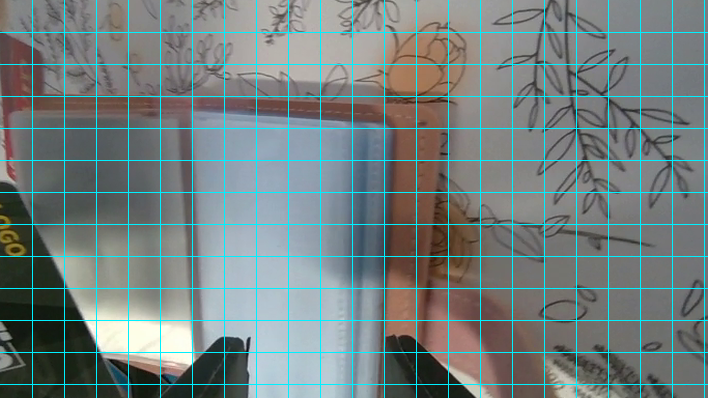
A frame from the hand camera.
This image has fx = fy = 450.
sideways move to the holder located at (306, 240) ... 0.4 cm left
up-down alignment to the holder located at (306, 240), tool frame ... 1.1 cm up
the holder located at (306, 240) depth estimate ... 11.8 cm
